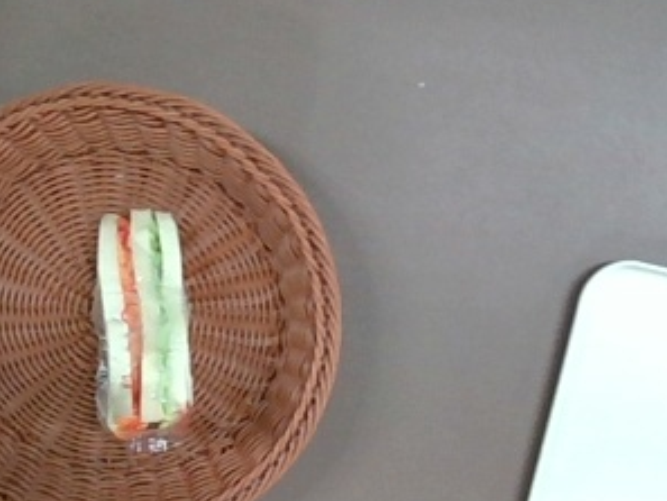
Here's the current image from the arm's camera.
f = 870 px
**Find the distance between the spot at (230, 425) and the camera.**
I'd estimate 23.1 in.

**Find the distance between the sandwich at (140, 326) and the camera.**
I'd estimate 20.0 in.

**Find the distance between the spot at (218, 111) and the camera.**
I'd estimate 21.4 in.

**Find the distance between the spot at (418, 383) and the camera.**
I'd estimate 23.8 in.

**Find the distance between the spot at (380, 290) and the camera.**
I'd estimate 23.7 in.

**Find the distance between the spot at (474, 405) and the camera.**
I'd estimate 23.9 in.

